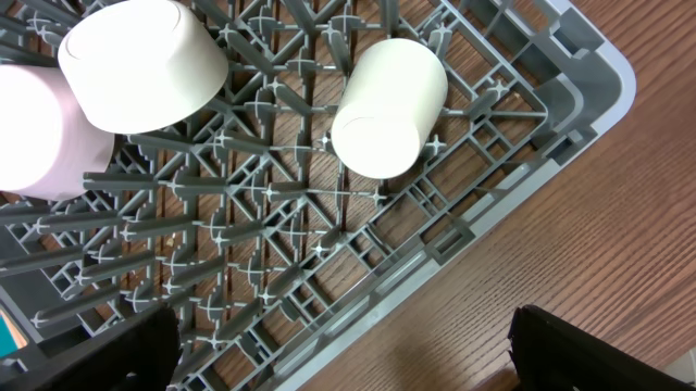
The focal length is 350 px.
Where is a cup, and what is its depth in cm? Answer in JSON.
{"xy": [395, 93], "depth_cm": 21.2}
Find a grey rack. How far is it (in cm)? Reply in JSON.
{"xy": [559, 71], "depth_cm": 25.3}
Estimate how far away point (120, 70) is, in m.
0.241
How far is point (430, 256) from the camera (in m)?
0.234
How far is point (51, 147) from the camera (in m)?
0.271
